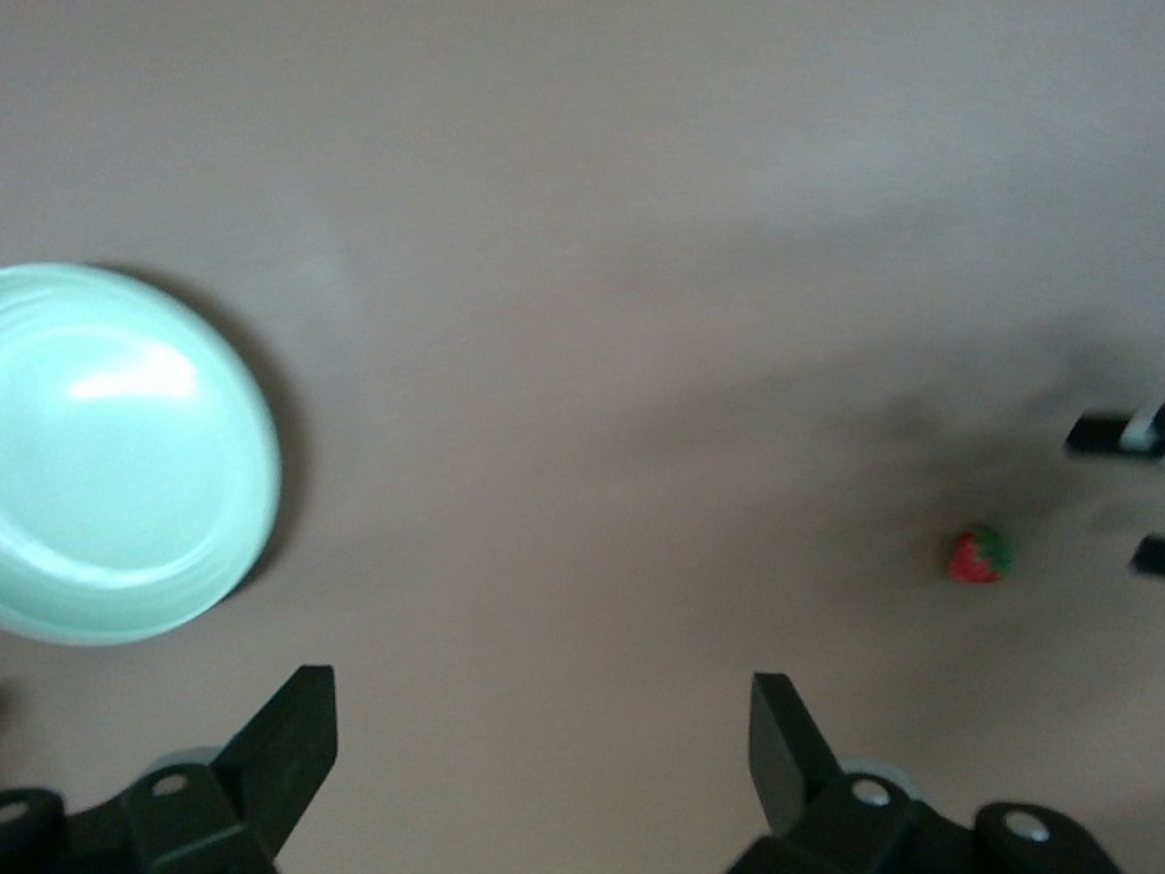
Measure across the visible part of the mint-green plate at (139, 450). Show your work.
Real size ≈ 19.1 cm
Opposite edges: (140, 283), (140, 638)
Apparent size = 638 - 283 = 355 px
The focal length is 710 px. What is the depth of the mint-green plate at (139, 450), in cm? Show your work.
Distance = focal length * real size / apparent size = 710 * 19.1 / 355 = 38.2 cm
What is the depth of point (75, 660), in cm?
40.9
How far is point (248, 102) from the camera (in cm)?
34.6
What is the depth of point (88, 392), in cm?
36.8
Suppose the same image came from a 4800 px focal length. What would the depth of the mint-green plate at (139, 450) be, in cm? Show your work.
Distance = focal length * real size / apparent size = 4800 * 19.1 / 355 = 258.3 cm
